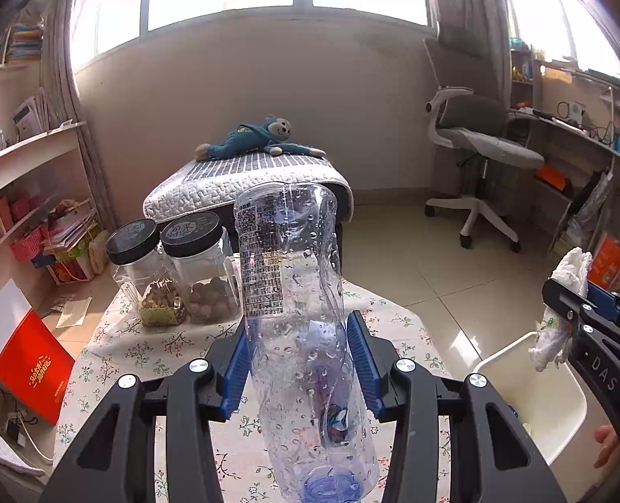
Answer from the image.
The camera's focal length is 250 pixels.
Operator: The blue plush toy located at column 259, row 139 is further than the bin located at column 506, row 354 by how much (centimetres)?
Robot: Estimated 54.1 cm.
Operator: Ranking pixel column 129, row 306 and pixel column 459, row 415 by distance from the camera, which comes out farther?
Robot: Pixel column 129, row 306, I'd say.
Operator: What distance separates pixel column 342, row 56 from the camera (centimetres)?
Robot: I'd estimate 91.7 cm.
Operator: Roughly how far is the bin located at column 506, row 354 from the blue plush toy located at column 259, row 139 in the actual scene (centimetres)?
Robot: About 93.3 cm apart.
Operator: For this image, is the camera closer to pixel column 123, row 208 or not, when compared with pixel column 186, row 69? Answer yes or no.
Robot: no
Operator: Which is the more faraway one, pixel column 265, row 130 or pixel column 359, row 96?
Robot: The more distant is pixel column 359, row 96.
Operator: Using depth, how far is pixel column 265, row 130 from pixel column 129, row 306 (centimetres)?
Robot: About 73.6 cm.
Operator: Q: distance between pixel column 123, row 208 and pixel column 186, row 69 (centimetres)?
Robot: Somewhere around 80.8 cm.
